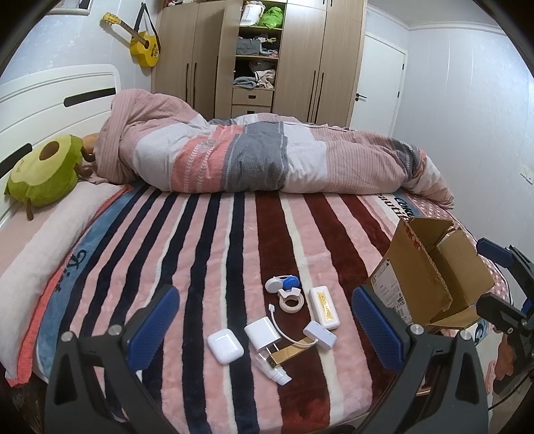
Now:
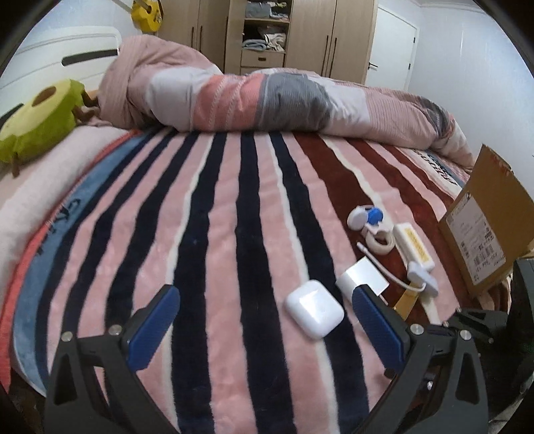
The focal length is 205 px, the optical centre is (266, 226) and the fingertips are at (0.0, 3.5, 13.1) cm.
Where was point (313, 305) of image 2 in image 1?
[223, 344]
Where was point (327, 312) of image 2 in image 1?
[231, 349]
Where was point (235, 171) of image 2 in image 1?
[195, 239]
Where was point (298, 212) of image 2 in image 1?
[231, 278]
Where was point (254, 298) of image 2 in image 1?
[190, 335]
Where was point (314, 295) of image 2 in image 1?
[225, 338]
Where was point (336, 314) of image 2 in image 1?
[237, 351]
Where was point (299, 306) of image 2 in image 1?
[214, 343]
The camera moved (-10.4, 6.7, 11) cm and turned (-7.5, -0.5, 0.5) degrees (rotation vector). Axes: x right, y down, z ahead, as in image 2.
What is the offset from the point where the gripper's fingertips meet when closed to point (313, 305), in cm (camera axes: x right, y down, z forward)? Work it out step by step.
In image 1: (223, 344)
Lens distortion: too large to triangulate
Depth: about 17.1 cm
Right of the camera: about 4.2 cm
Down from the camera: about 7.1 cm
Offset = (right, down, depth) - fingertips = (4.2, 7.1, 17.1) - (0.0, 3.5, 13.1) = (4.2, 3.6, 4.0) cm
Between the fingers? no
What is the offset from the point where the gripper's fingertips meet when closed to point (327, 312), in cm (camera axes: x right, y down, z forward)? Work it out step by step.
In image 1: (231, 349)
Lens distortion: too large to triangulate
Depth: about 16.7 cm
Right of the camera: about 5.5 cm
Down from the camera: about 7.8 cm
Offset = (right, down, depth) - fingertips = (5.5, 7.8, 16.7) - (0.0, 3.5, 13.1) = (5.5, 4.3, 3.6) cm
Between the fingers? no
